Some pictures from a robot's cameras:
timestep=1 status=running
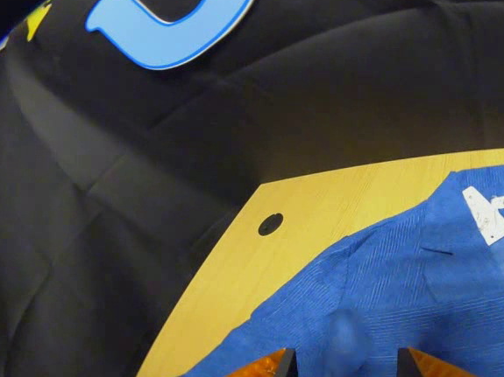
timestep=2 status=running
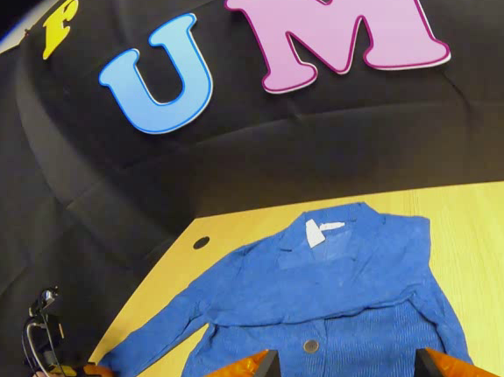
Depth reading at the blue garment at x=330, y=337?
29.9 cm

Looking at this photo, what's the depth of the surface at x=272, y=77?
52.2 cm

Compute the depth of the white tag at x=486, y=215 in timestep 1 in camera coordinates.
20.1 cm

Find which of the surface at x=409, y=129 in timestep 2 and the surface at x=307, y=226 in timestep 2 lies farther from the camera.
the surface at x=307, y=226 in timestep 2

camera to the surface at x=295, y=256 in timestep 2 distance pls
50.1 cm

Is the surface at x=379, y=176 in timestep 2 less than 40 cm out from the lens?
no

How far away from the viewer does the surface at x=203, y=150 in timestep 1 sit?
57.9 cm

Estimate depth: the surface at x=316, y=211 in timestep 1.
41.0 cm

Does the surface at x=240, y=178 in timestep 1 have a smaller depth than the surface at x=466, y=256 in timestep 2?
no

